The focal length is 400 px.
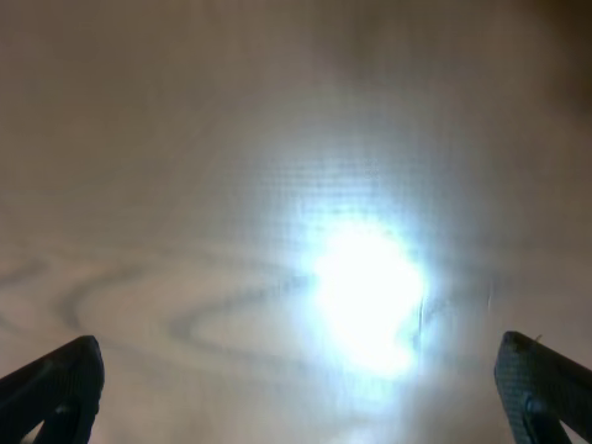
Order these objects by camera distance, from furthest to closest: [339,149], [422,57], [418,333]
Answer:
[418,333] > [339,149] > [422,57]

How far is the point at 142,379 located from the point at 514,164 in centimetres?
27.0

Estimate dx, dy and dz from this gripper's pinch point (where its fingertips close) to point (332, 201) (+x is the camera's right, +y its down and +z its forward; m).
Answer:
(0.017, -0.044, 0.091)

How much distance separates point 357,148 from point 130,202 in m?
0.13

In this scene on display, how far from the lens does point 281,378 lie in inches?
9.43

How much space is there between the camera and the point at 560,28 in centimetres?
13.5

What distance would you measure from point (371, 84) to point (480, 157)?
0.05 m

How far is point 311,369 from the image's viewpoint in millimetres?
230

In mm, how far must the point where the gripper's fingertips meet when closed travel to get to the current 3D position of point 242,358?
160

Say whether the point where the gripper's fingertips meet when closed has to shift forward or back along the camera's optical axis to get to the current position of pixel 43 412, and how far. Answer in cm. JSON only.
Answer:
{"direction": "back", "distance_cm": 2.1}

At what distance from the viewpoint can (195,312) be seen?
24.2 centimetres

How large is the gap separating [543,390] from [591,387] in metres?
0.01

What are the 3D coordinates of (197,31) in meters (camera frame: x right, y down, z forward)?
(-0.043, -0.084, 0.175)

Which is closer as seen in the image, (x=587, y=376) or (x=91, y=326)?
(x=587, y=376)

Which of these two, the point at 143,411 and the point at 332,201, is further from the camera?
the point at 143,411

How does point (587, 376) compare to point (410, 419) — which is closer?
point (587, 376)

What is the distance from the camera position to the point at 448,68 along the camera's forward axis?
0.15m

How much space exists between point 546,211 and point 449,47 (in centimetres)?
7.5

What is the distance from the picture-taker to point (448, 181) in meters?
0.17

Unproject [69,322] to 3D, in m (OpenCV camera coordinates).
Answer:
(-0.163, 0.072, 0.287)

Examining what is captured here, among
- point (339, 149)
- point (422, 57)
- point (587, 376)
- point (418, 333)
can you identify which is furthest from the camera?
point (418, 333)

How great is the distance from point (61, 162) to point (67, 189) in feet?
0.05

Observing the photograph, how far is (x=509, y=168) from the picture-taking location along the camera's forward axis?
0.513 ft

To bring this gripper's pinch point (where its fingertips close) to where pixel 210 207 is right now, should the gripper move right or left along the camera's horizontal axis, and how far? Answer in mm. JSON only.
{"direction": "left", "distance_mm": 44}

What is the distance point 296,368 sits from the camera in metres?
0.23

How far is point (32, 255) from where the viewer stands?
0.890 ft

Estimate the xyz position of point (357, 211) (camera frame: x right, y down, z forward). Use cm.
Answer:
(2.8, -0.5, 18.4)
